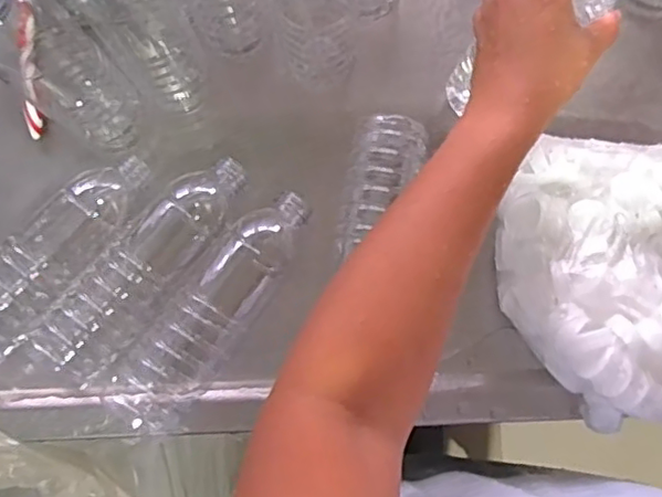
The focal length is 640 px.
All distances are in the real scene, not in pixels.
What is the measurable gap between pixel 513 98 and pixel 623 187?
123mm

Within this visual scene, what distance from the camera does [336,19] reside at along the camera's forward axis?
0.545m

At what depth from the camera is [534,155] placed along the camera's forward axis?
0.478m

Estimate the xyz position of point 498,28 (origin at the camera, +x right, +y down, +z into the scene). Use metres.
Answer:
(0.105, -0.138, 0.405)

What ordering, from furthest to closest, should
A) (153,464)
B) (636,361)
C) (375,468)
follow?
(153,464) → (636,361) → (375,468)

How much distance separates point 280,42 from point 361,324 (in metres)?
0.310

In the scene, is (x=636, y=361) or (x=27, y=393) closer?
(x=636, y=361)

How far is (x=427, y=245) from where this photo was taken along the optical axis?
1.137 ft

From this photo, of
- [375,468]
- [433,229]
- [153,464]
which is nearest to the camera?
[375,468]

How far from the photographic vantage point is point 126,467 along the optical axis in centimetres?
62.8

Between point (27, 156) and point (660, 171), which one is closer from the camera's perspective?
point (660, 171)

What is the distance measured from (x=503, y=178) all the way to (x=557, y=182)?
11.7 cm

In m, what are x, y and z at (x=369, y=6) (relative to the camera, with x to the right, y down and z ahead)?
(0.033, -0.206, 0.551)

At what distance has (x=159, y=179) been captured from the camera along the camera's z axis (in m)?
0.536

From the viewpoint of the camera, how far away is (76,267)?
0.507 meters

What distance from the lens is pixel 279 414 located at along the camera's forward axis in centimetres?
30.6

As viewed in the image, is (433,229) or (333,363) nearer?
(333,363)

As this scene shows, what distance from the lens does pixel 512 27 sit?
1.308ft

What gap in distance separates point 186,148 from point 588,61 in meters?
0.318

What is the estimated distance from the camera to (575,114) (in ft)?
1.762

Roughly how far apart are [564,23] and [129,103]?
340 millimetres

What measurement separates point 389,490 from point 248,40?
1.290 ft

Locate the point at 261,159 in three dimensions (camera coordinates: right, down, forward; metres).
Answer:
(-0.058, -0.075, 0.542)
